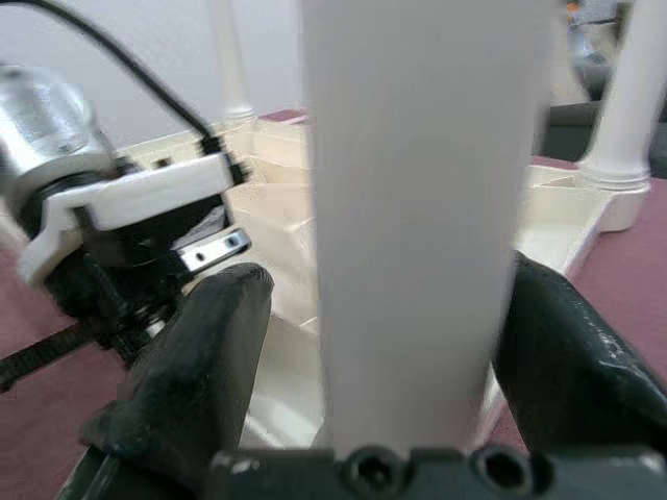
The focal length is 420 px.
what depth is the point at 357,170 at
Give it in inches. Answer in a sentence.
The point at 357,170 sits 2.6 inches from the camera.

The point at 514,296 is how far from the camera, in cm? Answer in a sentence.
Along the camera's viewing axis, the point at 514,296 is 7.7 centimeters out.

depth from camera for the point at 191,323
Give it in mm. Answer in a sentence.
The camera sees the point at 191,323 at a depth of 69 millimeters.

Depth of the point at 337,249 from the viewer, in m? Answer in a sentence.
Looking through the camera, the point at 337,249 is about 0.072 meters away.

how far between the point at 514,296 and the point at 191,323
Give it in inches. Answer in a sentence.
The estimated distance from the point at 191,323 to the point at 514,296 is 2.2 inches.

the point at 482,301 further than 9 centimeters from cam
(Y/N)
N.

